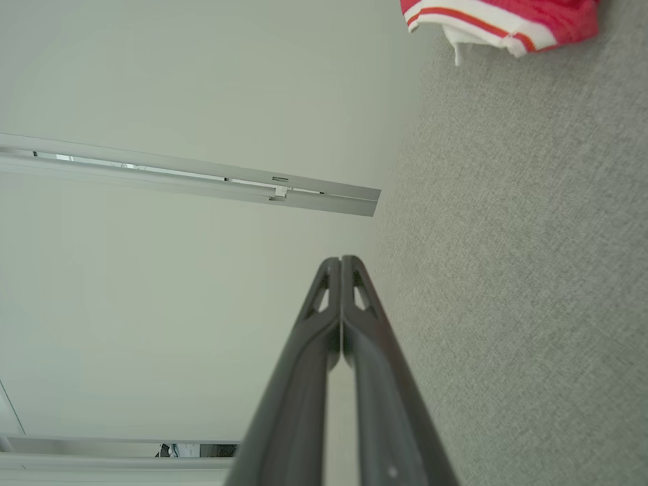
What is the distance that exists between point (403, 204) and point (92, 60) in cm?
67.2

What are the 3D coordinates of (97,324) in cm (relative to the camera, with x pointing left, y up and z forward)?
(64.6, -23.3, 98.5)

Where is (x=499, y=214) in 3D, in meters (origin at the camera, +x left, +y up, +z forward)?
(-0.103, 0.017, 0.199)

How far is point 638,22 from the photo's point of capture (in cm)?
13.1

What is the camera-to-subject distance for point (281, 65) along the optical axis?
2.167 ft

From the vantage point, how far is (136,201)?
79.7 centimetres

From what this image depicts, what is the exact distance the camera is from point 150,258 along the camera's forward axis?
2.885 ft

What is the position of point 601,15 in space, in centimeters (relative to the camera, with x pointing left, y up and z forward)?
(-12.6, 10.4, 14.8)

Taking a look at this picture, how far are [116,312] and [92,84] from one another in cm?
60.3

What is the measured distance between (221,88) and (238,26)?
0.380 feet

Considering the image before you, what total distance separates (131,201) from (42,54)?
32.2 centimetres

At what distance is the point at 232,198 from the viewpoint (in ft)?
2.641

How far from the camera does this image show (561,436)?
146mm

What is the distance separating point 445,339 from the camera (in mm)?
236

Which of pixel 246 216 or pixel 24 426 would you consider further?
pixel 24 426

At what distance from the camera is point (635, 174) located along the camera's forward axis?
0.420ft

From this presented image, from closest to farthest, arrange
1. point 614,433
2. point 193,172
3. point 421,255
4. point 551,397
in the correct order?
point 614,433 → point 551,397 → point 421,255 → point 193,172

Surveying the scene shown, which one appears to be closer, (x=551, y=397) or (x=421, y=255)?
(x=551, y=397)

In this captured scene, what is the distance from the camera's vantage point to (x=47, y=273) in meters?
0.883

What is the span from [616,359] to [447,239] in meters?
0.132

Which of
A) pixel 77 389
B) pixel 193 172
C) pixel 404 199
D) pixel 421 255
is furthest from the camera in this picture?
pixel 77 389

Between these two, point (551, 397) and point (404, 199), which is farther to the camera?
point (404, 199)

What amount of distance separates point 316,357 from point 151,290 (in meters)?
0.985
